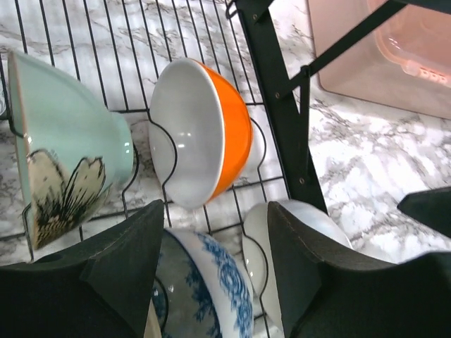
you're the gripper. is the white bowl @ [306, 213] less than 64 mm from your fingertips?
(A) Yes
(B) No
(B)
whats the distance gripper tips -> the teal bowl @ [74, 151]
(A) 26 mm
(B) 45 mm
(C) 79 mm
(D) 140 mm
(C)
